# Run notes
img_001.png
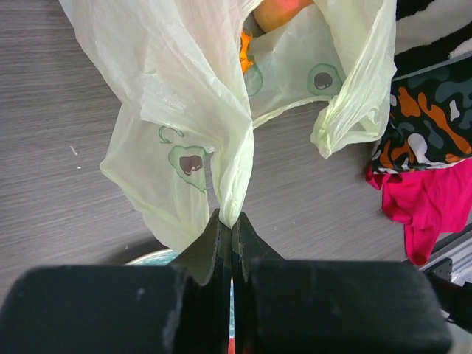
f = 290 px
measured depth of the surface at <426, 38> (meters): 0.308
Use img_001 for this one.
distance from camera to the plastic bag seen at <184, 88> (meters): 0.148
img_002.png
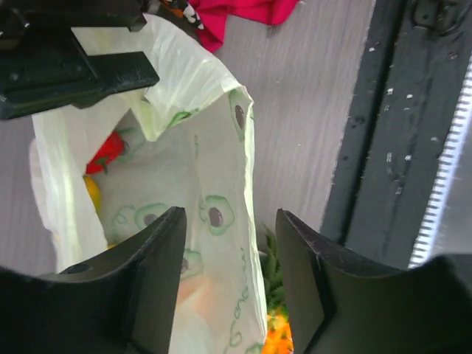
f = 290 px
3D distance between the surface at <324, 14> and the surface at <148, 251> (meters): 0.420
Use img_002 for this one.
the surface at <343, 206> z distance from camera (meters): 0.433
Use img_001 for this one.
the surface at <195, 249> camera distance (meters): 0.091
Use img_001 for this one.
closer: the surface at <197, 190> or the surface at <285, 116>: surface at <197, 190>
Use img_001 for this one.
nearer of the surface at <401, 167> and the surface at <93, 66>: surface at <93, 66>
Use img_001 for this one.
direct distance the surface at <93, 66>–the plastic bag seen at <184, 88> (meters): 0.189
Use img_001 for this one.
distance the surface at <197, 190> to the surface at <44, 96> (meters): 0.201
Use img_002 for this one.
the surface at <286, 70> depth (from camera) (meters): 0.403
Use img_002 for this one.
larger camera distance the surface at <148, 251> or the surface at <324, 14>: surface at <324, 14>
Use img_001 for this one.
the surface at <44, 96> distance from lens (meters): 0.268
